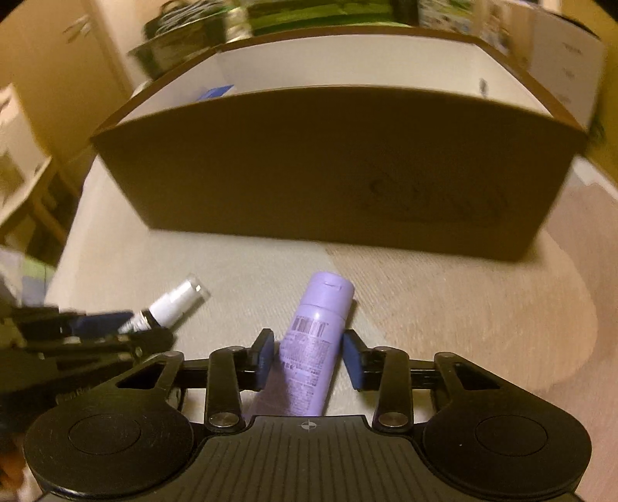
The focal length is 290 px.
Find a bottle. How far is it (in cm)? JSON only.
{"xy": [301, 372], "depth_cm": 12.4}
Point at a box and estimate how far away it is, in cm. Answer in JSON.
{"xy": [410, 138], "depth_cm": 12.9}
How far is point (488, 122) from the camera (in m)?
0.11
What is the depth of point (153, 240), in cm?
25.2
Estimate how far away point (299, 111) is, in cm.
13.1
